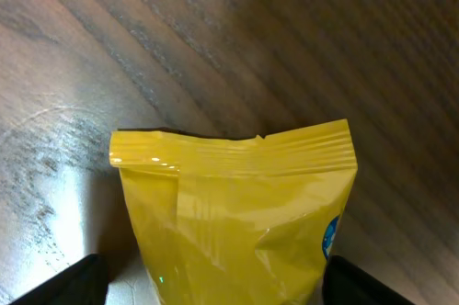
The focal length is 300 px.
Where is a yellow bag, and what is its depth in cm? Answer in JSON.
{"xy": [235, 202], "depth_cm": 7.3}
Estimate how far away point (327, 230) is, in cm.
7.4
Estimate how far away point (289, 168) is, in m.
0.078
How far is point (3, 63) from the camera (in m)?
0.079
